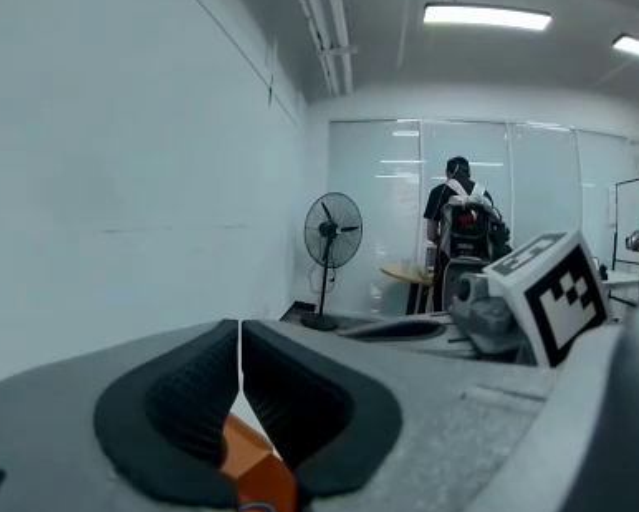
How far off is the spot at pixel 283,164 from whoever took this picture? 215.1 centimetres
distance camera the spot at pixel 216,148 106.2 centimetres
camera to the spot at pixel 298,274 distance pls 312.2 centimetres
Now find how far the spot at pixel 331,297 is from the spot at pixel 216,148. 246.4 centimetres
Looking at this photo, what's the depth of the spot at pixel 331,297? 320.6 centimetres
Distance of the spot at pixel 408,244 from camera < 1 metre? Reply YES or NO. NO
